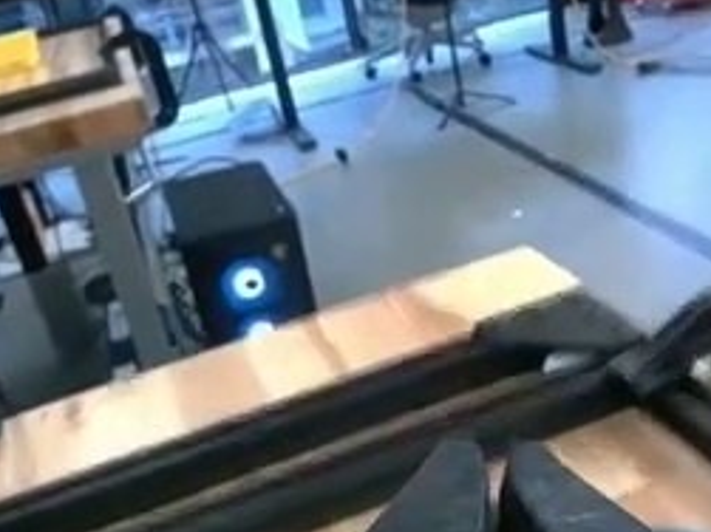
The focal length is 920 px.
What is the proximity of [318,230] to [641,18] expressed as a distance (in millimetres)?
2636

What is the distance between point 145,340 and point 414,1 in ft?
9.989

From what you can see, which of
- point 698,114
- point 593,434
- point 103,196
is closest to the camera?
point 593,434

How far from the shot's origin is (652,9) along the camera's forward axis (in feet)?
15.815

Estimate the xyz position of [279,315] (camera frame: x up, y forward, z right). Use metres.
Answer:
(-0.101, 1.849, -0.149)

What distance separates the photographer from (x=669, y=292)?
2.185m

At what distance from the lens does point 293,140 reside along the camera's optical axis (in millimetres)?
4123

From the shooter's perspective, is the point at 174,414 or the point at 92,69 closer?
the point at 174,414

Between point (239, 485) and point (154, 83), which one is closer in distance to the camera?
point (239, 485)

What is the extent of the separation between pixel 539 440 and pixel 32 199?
2628 millimetres

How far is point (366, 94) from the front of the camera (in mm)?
4702

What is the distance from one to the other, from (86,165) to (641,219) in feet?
5.809

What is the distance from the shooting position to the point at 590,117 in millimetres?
3612

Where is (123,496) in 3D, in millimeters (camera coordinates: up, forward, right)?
(-95, 380, -95)

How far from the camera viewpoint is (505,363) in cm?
41.1

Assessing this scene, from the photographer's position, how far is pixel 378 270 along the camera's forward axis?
2.690m

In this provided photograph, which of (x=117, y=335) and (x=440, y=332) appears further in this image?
(x=117, y=335)

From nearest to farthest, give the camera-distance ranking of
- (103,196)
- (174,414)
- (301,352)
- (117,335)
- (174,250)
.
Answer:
(174,414) < (301,352) < (103,196) < (174,250) < (117,335)

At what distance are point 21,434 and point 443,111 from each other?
12.479 ft

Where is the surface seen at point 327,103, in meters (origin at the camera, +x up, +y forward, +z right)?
(0.799, 4.662, -0.130)

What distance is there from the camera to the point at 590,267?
7.904 feet

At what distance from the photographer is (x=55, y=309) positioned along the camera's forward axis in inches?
96.97

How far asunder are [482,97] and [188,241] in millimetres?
2695
